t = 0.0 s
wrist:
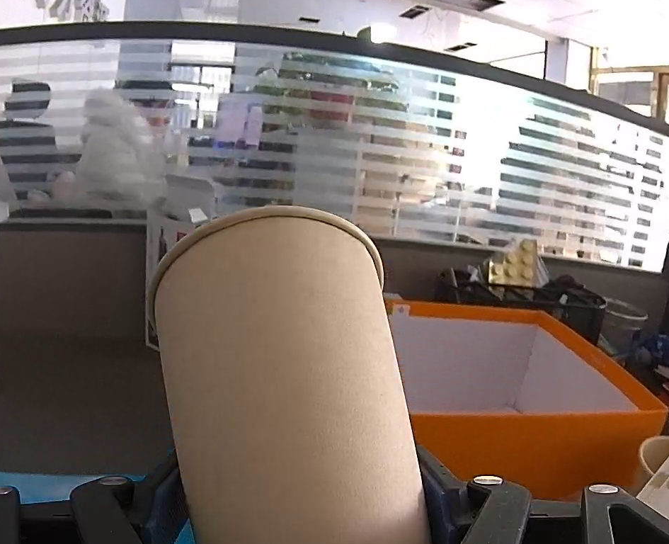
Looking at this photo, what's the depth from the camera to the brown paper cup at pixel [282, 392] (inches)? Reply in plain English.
The z-distance from the camera to the brown paper cup at pixel [282, 392] is 4.0 in.
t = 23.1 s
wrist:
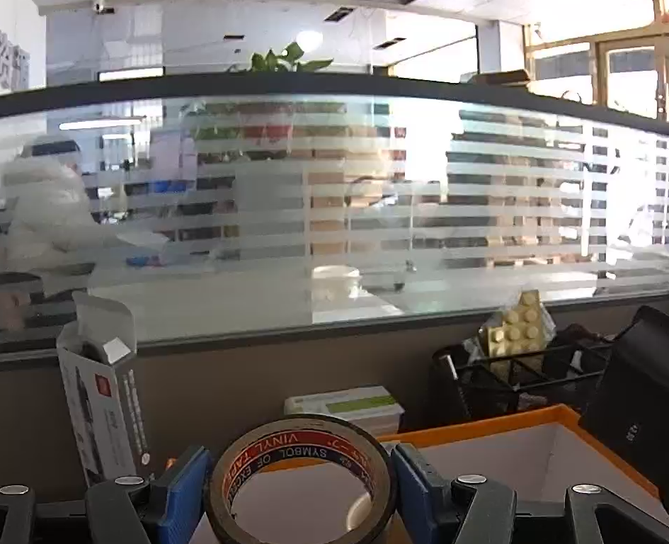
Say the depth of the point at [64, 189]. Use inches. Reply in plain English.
The estimated depth of the point at [64, 189] from the camera is 14.6 in.
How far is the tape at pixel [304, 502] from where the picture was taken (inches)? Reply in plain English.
The tape at pixel [304, 502] is at a depth of 12.4 in.
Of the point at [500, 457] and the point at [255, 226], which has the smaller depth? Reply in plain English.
In the depth comparison of the point at [500, 457] and the point at [255, 226], the closer one is the point at [500, 457].
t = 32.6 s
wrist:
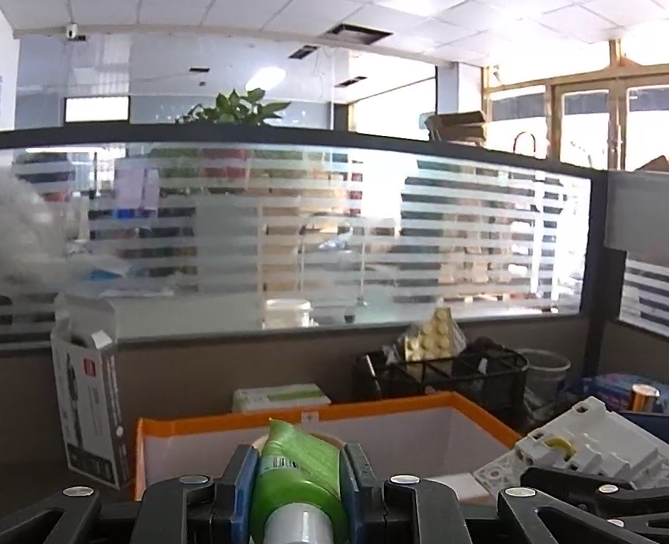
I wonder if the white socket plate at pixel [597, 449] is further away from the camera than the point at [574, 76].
No.
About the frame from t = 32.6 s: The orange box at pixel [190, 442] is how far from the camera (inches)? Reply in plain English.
Measured from the camera, the orange box at pixel [190, 442] is 15.4 in away.
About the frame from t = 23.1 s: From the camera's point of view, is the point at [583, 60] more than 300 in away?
No.
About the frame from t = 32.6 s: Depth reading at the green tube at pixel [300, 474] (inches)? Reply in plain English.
The green tube at pixel [300, 474] has a depth from the camera of 4.5 in.
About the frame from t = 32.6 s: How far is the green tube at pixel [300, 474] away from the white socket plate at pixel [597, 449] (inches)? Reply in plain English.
The segment joining the green tube at pixel [300, 474] and the white socket plate at pixel [597, 449] has a length of 6.1 in.
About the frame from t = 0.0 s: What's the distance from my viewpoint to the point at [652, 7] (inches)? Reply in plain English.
Relative to the camera, the point at [652, 7] sits at a depth of 135.1 in.
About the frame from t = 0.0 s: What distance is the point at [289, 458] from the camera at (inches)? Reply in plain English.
The camera sees the point at [289, 458] at a depth of 3.7 in.
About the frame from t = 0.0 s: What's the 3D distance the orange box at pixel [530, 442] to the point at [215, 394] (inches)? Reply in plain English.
A string stretched from the orange box at pixel [530, 442] to the point at [215, 394] would measure 8.8 in.
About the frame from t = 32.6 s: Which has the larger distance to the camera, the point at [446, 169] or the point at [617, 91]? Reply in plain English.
Of the two, the point at [446, 169] and the point at [617, 91], the farther is the point at [617, 91].
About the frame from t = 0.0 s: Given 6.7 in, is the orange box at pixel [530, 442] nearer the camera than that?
No.
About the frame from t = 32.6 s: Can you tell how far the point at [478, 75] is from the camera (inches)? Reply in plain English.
Along the camera's viewing axis, the point at [478, 75] is 219.7 in out.
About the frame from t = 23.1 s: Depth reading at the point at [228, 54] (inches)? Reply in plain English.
The point at [228, 54] sits 183.3 in from the camera.
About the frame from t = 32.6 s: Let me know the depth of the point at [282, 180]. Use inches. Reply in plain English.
The photo places the point at [282, 180] at a depth of 21.3 in.
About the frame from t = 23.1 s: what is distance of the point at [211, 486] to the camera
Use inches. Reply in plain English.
From where the picture was taken, the point at [211, 486] is about 4.8 in away.
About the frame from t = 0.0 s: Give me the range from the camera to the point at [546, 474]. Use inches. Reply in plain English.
The point at [546, 474] appears at a camera distance of 10.9 in.
